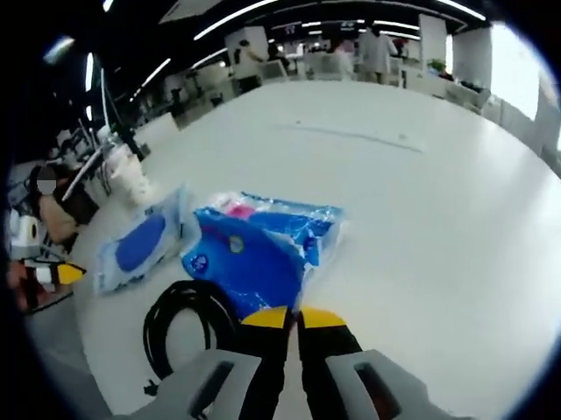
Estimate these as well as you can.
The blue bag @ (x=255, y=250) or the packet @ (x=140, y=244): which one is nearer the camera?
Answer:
the blue bag
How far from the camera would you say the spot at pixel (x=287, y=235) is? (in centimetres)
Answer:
about 12.1 centimetres
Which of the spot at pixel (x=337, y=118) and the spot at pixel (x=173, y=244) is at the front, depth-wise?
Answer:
the spot at pixel (x=173, y=244)
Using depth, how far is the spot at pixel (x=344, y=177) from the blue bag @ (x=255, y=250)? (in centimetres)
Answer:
about 14.2 centimetres
